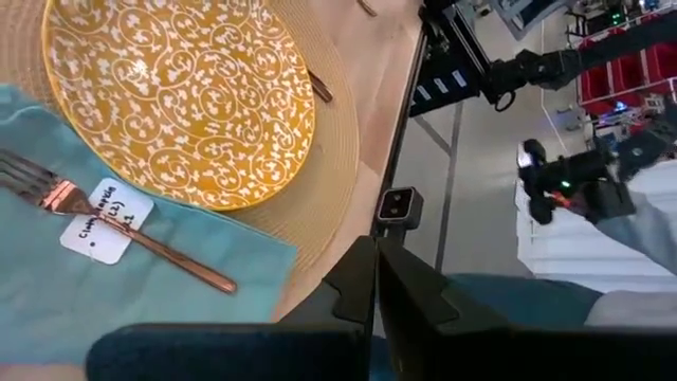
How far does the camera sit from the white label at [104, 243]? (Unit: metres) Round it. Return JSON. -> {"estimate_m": 0.22}
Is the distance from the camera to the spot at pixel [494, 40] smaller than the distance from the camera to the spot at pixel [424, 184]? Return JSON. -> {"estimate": false}
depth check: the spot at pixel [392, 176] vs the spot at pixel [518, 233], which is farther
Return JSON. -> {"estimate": "spot at pixel [518, 233]"}
